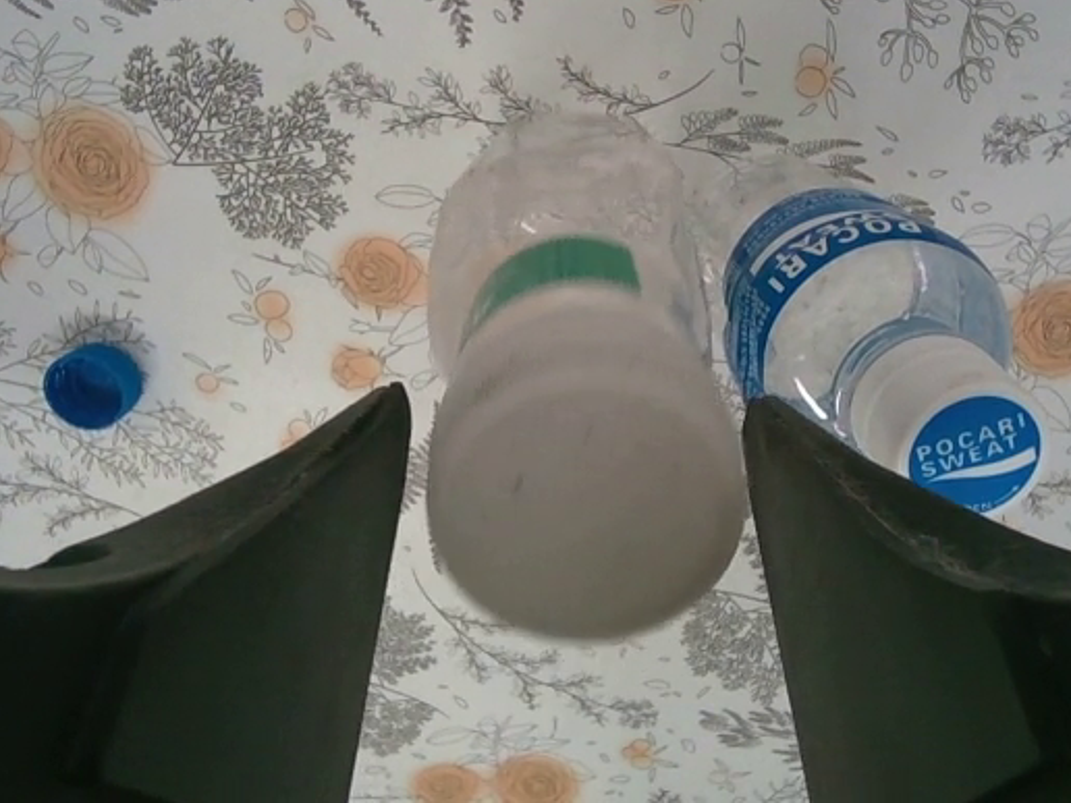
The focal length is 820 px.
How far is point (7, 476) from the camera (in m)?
0.324
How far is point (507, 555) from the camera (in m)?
0.117
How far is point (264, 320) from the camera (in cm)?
30.4
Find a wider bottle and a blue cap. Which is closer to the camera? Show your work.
Wider bottle: pixel (588, 496), depth ~ 11.7 cm
Blue cap: pixel (94, 382), depth ~ 30.4 cm
Depths: 11.7 < 30.4
Answer: wider bottle
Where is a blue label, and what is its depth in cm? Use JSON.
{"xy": [976, 451], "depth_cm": 14.6}
